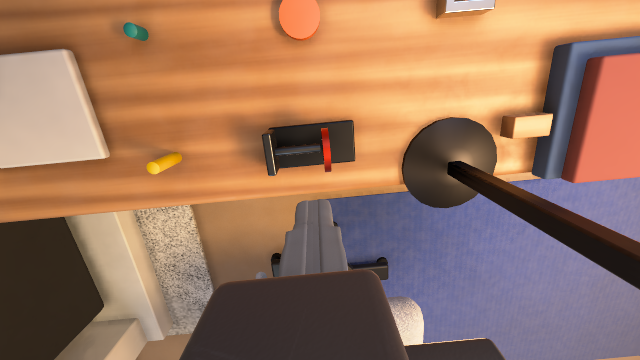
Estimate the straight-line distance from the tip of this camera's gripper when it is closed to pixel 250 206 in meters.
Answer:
1.09

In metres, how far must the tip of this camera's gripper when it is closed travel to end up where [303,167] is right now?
0.22

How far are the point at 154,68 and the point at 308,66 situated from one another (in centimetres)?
20.2

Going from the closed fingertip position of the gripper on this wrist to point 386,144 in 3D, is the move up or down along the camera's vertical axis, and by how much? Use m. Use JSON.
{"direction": "up", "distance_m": 0.073}

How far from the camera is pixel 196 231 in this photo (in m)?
1.22

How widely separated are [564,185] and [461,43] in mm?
1307

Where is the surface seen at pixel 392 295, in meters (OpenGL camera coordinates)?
(0.390, -0.621, -1.382)

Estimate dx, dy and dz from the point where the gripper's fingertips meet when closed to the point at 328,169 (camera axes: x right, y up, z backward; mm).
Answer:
(14, 33, -147)

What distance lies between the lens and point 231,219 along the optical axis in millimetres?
1225

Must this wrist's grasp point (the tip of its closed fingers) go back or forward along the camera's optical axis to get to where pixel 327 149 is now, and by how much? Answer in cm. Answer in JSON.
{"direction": "forward", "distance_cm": 13.2}

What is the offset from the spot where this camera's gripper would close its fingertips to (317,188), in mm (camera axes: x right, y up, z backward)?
(0, 7, -229)

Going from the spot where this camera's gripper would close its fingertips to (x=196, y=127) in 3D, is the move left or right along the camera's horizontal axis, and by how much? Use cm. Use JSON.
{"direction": "left", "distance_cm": 17.0}

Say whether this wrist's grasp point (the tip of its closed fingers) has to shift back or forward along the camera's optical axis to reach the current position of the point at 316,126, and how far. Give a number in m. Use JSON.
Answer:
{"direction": "forward", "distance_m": 0.189}

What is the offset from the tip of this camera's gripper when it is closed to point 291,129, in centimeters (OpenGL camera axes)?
(-3.6, 9.1, -18.9)

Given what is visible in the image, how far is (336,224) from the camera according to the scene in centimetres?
121.7

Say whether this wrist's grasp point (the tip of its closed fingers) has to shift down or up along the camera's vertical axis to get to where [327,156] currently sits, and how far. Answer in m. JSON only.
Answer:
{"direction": "up", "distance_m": 0.048}

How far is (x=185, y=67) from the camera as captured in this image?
1.106ft

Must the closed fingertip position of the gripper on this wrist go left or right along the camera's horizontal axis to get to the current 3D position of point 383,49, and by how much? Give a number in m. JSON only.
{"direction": "right", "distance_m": 0.087}

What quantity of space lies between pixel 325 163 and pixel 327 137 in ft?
0.10

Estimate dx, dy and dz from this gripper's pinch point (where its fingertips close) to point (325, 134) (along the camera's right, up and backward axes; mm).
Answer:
(10, 74, -137)
